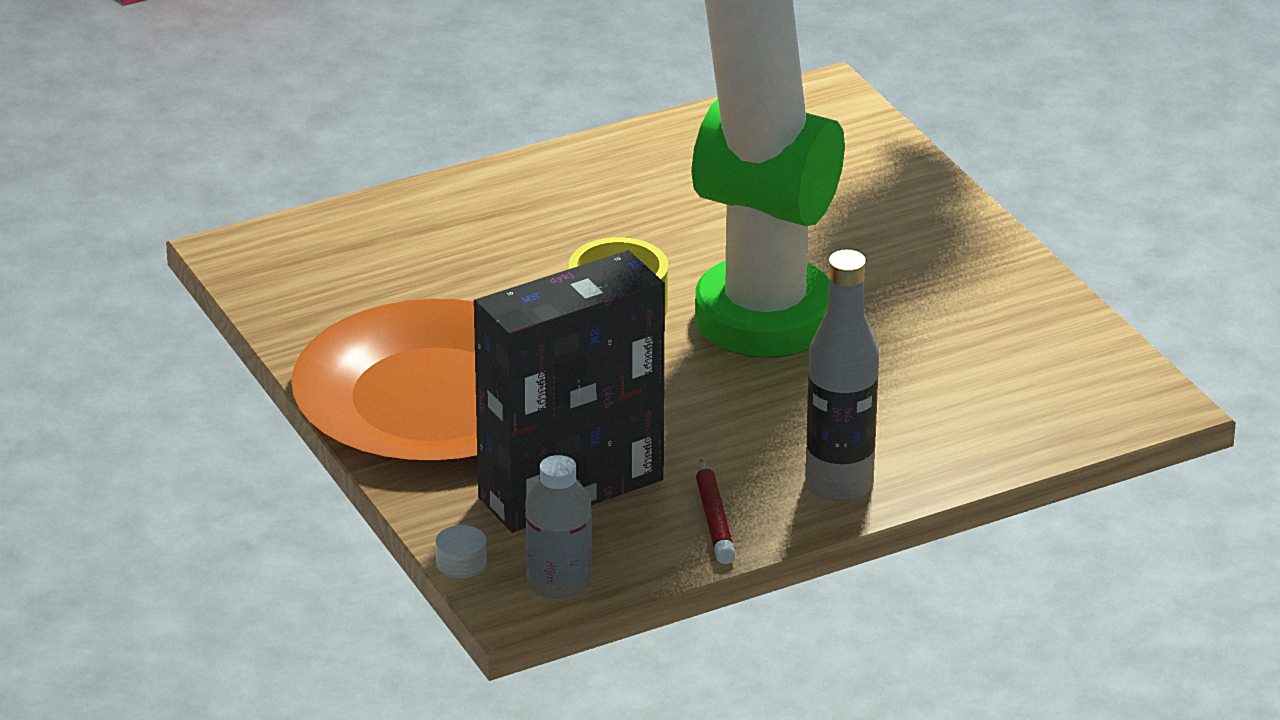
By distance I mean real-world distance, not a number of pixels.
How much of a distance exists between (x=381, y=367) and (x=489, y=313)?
1.035 feet

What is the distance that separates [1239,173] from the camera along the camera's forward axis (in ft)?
18.925

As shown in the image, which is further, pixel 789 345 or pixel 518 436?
pixel 789 345

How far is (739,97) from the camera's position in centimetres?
378.3

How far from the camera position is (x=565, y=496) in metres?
3.591

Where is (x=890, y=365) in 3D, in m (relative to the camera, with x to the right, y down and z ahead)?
(0.227, 0.005, 3.925)

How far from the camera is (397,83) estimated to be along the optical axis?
19.537ft

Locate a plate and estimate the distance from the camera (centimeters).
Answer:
[395,380], 389.6 centimeters

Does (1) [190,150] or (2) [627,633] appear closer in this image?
(2) [627,633]

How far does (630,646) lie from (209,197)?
1.105 meters

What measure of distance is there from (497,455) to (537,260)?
41.6 centimetres

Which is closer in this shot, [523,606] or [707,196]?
[523,606]

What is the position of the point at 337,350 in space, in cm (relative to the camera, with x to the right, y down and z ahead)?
(-27.4, -0.9, 391.6)

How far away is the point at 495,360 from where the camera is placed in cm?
363.5

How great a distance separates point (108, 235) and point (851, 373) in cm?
215.1

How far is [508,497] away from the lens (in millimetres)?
3696

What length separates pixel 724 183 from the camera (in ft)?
12.662

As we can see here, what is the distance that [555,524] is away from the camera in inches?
141.47
